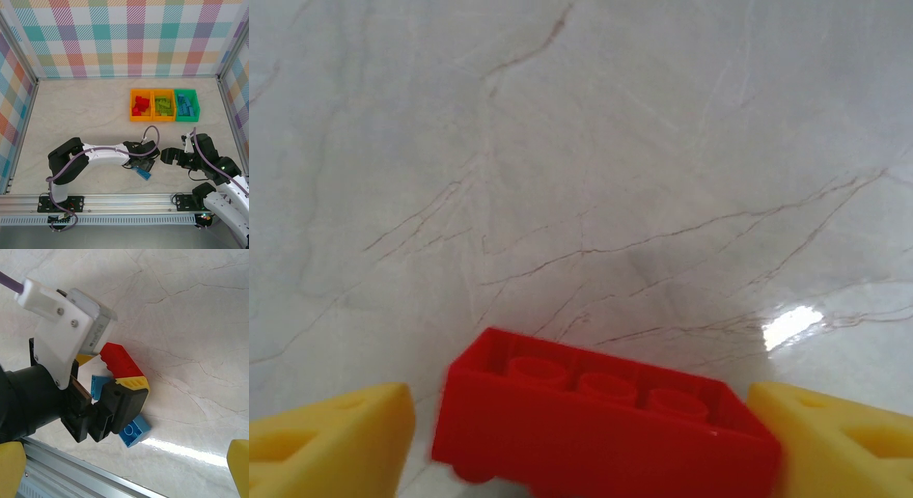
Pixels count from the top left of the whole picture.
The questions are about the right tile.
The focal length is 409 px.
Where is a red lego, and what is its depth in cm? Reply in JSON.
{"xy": [602, 416], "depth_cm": 7.3}
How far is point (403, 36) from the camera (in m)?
0.10
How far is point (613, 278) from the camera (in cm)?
10.4
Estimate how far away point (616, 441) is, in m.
0.07
